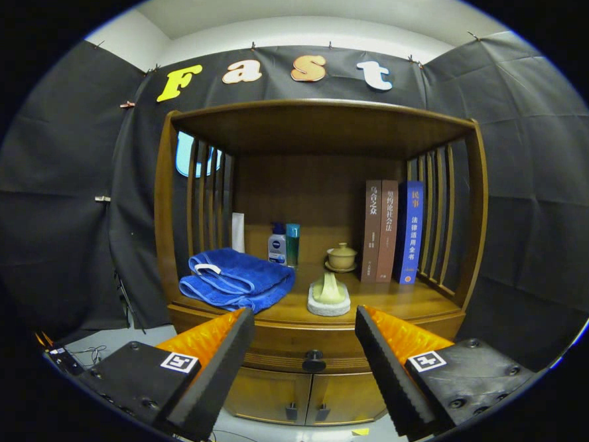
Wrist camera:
the surface at [333, 130] camera distance = 39.9 centimeters.
line length the surface at [223, 279] to the surface at [406, 261] = 39.7 centimeters.
farther from lens, the surface at [406, 261] or the surface at [208, 94] = The surface at [208, 94].
the surface at [210, 316] camera distance = 31.3 centimeters.
farther one between the surface at [379, 89] and the surface at [222, 119] = The surface at [379, 89].
measured distance the surface at [210, 316] to the surface at [208, 94] = 131.6 centimeters.
direct distance the surface at [333, 130]–the surface at [222, 119] = 21.9 centimeters.
